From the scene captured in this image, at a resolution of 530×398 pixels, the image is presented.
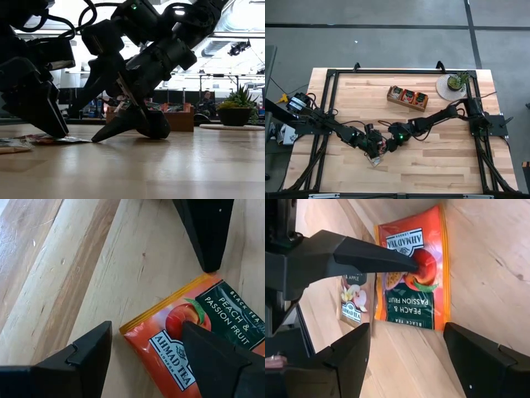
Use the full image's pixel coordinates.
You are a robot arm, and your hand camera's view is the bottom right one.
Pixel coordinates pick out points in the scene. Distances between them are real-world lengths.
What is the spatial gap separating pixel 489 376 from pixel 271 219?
143 millimetres

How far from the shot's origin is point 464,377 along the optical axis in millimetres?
85

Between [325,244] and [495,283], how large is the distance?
106 mm

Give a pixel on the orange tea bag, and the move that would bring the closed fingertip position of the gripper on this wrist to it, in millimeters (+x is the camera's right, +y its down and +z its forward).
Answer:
(428, 264), offset (11, -40, 6)

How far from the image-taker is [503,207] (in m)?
0.08

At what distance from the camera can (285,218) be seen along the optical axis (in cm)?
10.9

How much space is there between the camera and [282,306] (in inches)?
5.37

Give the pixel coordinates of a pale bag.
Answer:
(352, 304)

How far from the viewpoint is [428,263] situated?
115mm

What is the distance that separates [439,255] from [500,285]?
0.125 feet

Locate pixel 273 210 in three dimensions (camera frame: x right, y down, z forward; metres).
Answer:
(-0.078, -0.055, 0.111)

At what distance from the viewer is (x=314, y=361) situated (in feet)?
0.20

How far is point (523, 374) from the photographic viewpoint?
52 millimetres

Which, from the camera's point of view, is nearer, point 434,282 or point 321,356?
point 321,356

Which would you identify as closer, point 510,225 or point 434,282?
point 510,225

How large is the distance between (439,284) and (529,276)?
0.05 metres

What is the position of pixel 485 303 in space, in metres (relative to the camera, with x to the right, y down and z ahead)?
(0.046, 0.003, 0.094)

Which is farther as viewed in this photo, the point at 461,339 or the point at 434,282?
the point at 434,282

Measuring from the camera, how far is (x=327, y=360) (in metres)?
0.06
